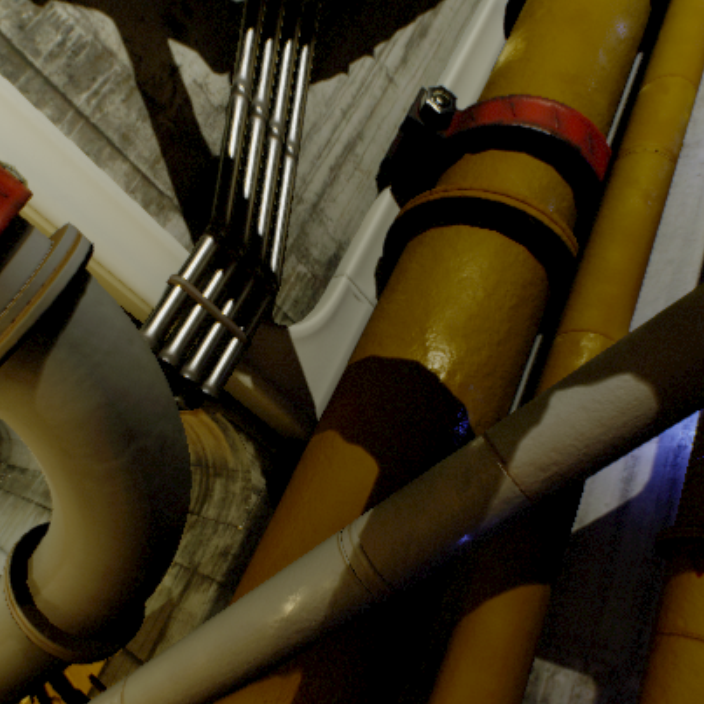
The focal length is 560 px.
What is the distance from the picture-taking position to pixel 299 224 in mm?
2902

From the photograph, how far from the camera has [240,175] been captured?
2547mm

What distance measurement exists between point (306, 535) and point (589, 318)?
1.33 metres

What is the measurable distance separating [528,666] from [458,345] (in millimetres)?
1191

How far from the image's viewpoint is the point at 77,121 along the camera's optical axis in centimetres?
215

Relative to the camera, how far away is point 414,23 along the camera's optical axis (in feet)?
12.1

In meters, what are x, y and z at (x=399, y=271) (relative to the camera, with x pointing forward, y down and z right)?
(2.71, -0.36, 0.21)

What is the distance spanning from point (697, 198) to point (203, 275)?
2305 millimetres

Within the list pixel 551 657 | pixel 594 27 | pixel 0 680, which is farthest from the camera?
pixel 594 27

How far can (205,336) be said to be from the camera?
231cm

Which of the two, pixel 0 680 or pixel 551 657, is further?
pixel 0 680

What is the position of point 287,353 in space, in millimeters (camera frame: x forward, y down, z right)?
(2643, 20, -314)

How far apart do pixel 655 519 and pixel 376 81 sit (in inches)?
106

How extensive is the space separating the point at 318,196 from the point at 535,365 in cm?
138

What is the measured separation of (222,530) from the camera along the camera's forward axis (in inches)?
106

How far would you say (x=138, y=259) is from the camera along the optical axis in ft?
7.10

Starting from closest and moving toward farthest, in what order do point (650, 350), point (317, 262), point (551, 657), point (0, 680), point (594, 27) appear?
point (650, 350)
point (551, 657)
point (0, 680)
point (317, 262)
point (594, 27)

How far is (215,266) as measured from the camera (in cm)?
240

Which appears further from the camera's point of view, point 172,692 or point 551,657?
point 551,657

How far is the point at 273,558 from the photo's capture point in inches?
76.2

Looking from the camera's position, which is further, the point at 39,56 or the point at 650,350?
the point at 39,56

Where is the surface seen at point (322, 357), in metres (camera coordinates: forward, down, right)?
(2.80, 0.04, -0.16)

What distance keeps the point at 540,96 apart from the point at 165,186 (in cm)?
179
